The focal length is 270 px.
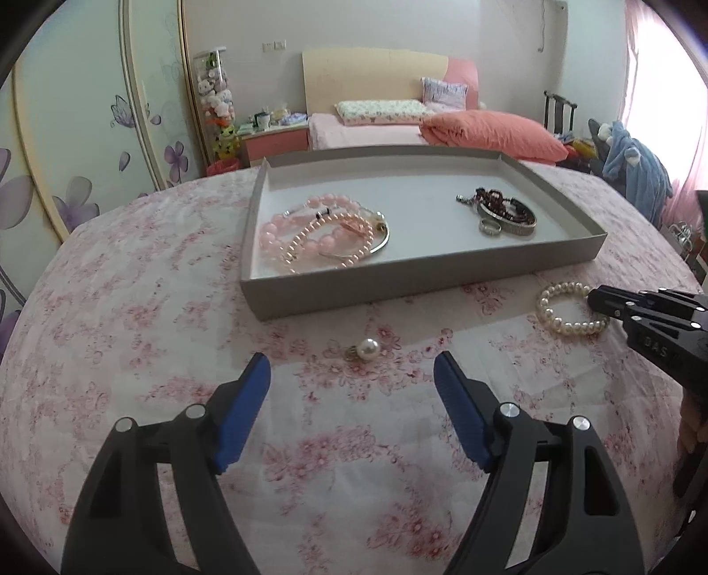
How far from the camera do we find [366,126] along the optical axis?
1523 millimetres

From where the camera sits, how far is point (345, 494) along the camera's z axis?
98 mm

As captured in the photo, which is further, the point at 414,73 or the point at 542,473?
the point at 414,73

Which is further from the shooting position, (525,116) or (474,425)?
(525,116)

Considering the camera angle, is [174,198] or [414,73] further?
[414,73]

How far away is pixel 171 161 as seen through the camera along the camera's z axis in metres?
1.288

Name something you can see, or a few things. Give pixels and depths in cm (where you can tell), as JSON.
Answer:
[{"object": "pink floral cloth", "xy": [133, 310], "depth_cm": 17.3}, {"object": "grey tray", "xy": [398, 283], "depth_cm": 16.5}, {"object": "orange pillow", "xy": [487, 133], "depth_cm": 98.6}, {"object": "nightstand", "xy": [275, 142], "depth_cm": 167.1}, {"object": "single pearl earring", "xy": [366, 350], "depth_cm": 14.4}, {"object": "white pearl bracelet", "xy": [571, 310]}]

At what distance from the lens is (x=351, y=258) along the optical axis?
0.644 ft

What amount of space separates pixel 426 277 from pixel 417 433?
94 mm

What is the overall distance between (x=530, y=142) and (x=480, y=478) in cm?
145.9

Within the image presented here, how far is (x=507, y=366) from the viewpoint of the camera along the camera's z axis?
0.140m

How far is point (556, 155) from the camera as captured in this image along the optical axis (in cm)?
101.5

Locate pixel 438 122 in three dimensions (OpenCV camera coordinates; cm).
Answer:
(45.6, -88.7, 120.5)

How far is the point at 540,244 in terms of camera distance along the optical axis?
0.165 m

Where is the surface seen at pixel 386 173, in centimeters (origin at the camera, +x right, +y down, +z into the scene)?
(4.1, -14.0, 31.0)

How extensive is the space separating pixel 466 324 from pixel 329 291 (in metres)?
0.089

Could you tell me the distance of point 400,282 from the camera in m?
0.166

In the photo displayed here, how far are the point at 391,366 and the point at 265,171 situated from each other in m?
0.249
